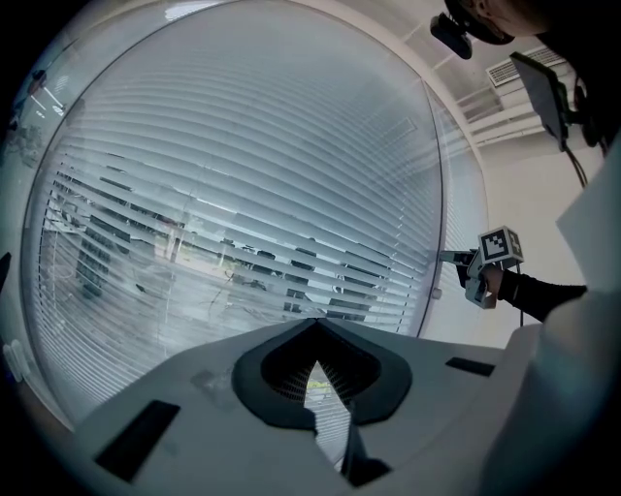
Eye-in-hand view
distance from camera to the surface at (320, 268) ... 0.198 metres.
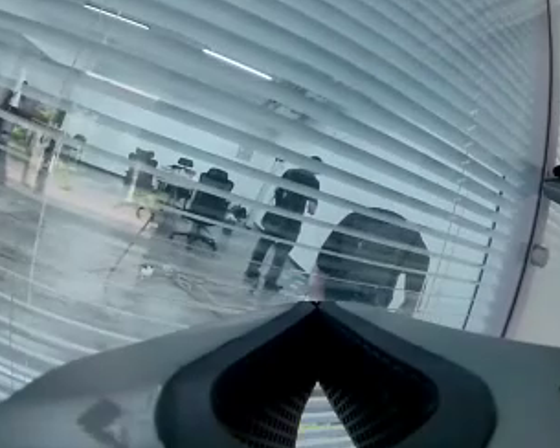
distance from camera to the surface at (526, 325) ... 0.330 metres.
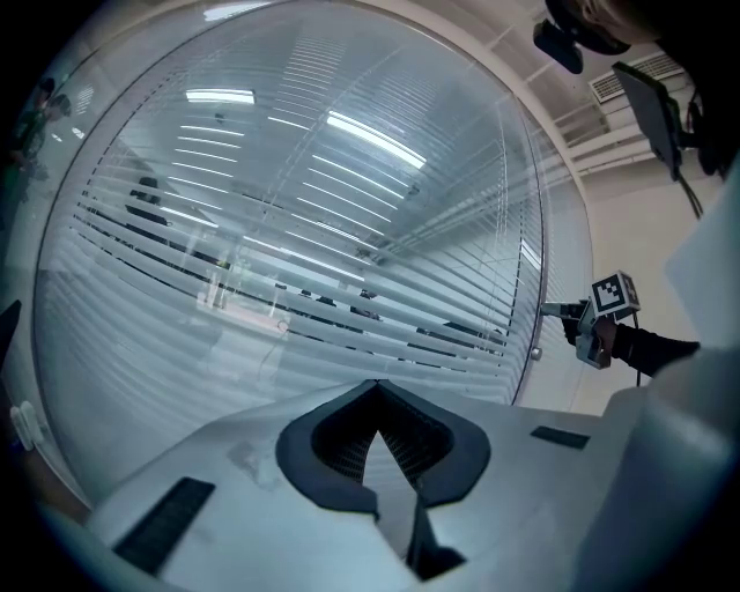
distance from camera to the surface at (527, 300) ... 0.284 metres.
